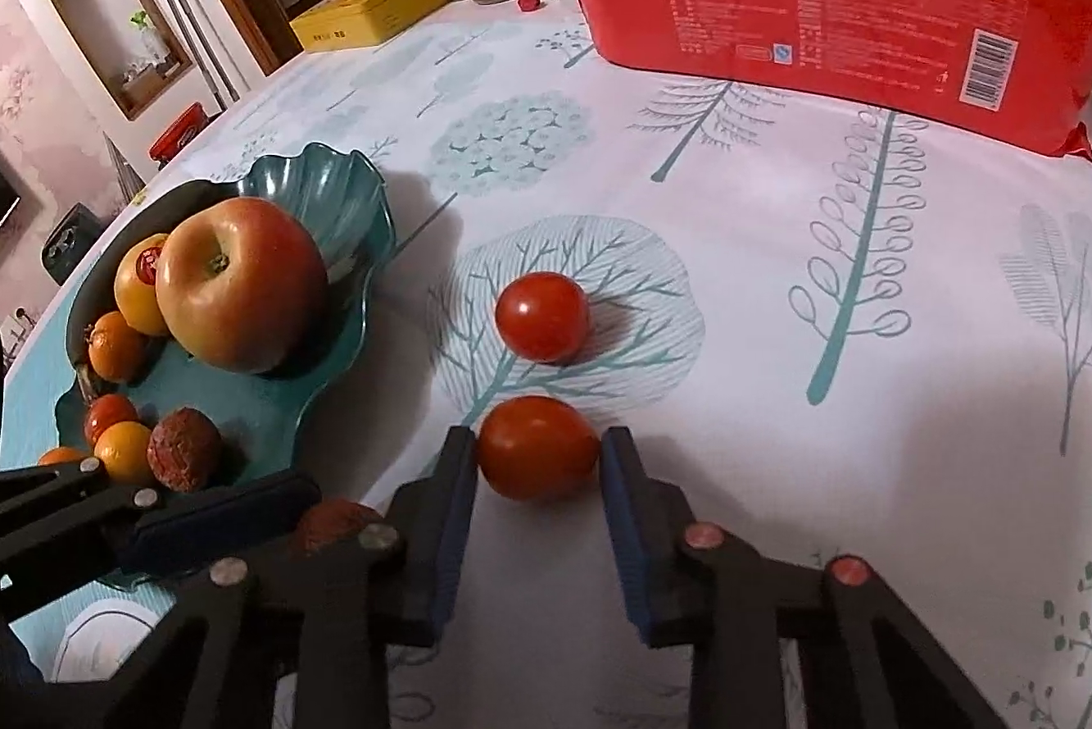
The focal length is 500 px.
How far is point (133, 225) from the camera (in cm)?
22.5
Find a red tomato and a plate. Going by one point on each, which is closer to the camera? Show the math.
Red tomato: at (542, 310), depth ≈ 13.8 cm
Plate: at (333, 191), depth ≈ 21.9 cm
Depths: 13.8 < 21.9
Closer: red tomato
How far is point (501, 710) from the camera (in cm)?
9.5
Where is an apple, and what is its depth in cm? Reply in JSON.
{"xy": [242, 273], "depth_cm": 14.7}
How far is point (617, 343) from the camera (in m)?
0.151
